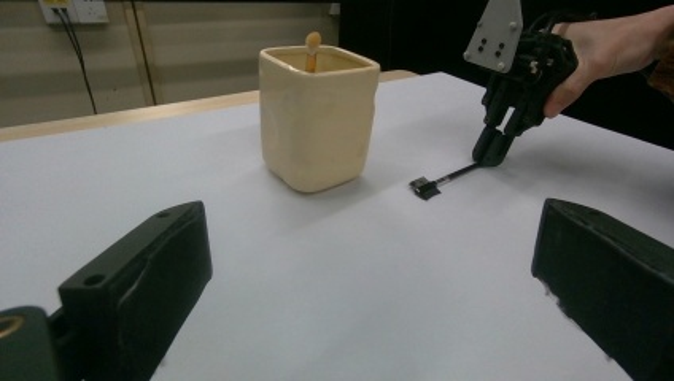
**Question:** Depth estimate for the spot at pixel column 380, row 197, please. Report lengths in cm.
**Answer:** 31.9 cm

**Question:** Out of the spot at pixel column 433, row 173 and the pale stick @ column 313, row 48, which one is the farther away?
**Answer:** the spot at pixel column 433, row 173

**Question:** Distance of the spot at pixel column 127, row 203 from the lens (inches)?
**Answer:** 11.0 in

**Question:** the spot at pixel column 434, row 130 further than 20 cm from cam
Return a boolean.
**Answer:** true

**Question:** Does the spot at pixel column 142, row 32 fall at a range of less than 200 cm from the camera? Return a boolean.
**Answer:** true

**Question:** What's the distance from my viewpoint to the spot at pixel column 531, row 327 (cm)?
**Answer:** 21.6 cm

